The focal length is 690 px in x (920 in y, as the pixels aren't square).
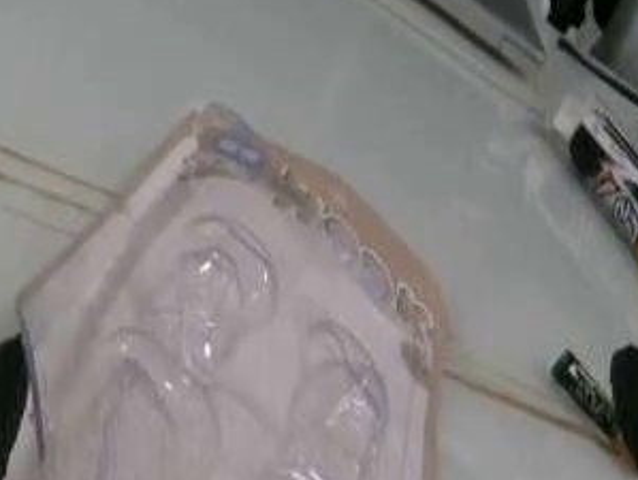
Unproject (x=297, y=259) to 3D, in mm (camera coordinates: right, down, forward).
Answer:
(-7, 5, 235)

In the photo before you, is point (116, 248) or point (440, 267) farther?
point (440, 267)

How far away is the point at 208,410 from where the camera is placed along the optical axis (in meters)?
0.17

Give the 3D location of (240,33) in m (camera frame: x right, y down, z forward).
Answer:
(-0.039, -0.074, 0.341)

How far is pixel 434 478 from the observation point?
20.2cm

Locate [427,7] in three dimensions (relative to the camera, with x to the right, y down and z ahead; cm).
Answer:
(8.2, -13.1, 55.7)

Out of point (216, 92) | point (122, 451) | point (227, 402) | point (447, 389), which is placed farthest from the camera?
point (216, 92)

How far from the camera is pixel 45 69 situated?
236 mm

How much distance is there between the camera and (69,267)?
178 millimetres

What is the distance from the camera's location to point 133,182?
8.41 inches

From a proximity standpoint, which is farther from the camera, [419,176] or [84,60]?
[419,176]

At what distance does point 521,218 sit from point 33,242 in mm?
263

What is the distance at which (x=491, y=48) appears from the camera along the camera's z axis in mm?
558

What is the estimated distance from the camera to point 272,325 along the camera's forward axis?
207mm

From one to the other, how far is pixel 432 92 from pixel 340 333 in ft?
0.76

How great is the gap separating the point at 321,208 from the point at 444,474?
0.09 m

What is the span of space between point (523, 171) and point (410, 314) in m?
0.20

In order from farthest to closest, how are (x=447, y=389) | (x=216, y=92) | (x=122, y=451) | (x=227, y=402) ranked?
(x=216, y=92) → (x=447, y=389) → (x=227, y=402) → (x=122, y=451)

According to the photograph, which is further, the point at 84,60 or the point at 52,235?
the point at 84,60

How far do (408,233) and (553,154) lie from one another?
0.22m

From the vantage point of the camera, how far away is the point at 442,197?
0.34 m

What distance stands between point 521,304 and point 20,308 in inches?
8.50

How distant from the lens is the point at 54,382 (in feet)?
0.50
